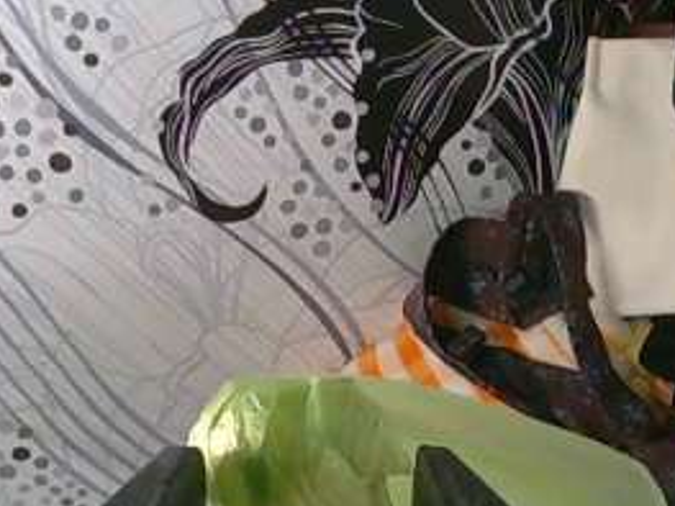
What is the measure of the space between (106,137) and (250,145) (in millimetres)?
108

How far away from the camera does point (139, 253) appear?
0.768m

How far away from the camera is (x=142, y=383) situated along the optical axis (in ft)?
2.740

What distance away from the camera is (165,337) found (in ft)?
2.683

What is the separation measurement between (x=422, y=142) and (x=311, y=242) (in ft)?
0.391

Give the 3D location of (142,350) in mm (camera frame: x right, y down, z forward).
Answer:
(-161, 81, 817)

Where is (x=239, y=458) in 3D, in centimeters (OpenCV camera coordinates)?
(-1.5, 3.1, 14.9)

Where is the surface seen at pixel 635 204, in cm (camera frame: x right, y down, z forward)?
(21.9, -3.5, 74.8)

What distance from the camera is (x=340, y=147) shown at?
0.783 m

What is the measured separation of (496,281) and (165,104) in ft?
0.961

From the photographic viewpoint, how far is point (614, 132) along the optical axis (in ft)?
2.500

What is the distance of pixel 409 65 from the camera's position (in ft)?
2.519

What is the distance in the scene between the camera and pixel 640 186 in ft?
2.457

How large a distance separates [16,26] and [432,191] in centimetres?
35.4

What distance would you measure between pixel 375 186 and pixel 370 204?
0.017 metres

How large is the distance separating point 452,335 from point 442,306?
0.038 meters

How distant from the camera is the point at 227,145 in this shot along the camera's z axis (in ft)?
2.453

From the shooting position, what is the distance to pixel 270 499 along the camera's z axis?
148 millimetres
